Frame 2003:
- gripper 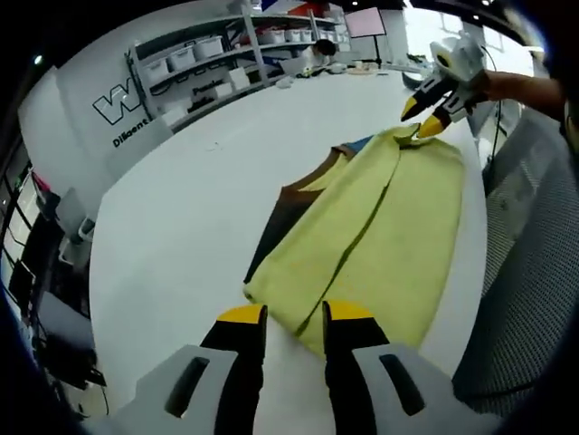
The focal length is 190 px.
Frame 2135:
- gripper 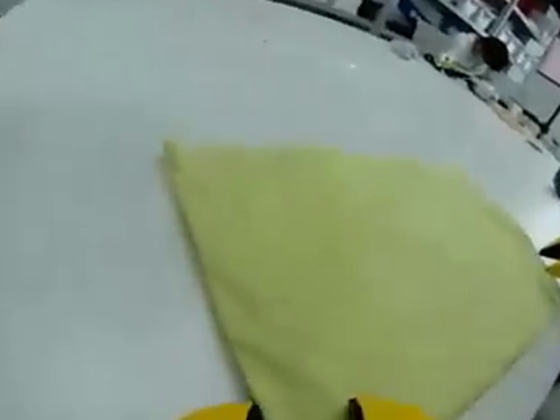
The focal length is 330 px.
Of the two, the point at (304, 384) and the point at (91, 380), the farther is the point at (304, 384).
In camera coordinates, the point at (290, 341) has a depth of 14.3 centimeters.
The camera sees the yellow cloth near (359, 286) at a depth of 18.4 centimeters.
